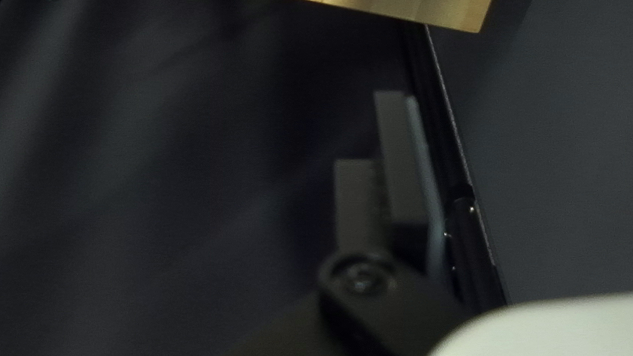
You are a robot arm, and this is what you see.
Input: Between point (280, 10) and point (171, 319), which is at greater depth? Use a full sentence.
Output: Of the two, point (280, 10) and point (171, 319), the farther is point (280, 10).
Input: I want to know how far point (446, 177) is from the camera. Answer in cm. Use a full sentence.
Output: Looking through the camera, point (446, 177) is about 79.1 centimetres away.
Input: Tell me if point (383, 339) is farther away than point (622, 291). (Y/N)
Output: N
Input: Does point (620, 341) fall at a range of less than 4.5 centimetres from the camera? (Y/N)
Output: N
